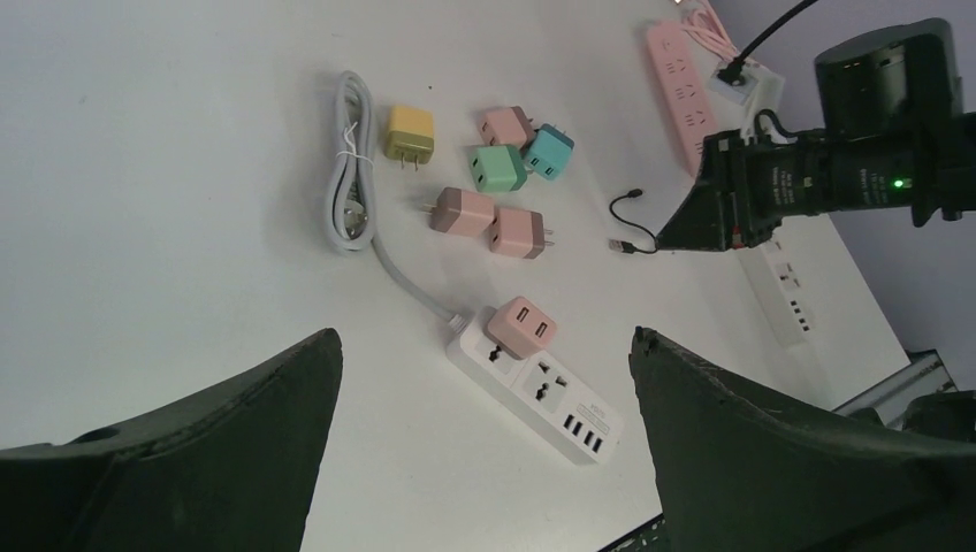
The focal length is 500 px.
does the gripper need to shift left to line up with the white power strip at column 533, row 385 No
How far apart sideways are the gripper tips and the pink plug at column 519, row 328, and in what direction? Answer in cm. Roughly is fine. Best guess: 2 cm to the right.
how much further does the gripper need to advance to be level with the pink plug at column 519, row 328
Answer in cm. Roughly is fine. Approx. 12 cm.
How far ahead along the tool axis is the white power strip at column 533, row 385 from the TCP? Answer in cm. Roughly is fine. 10 cm or so.
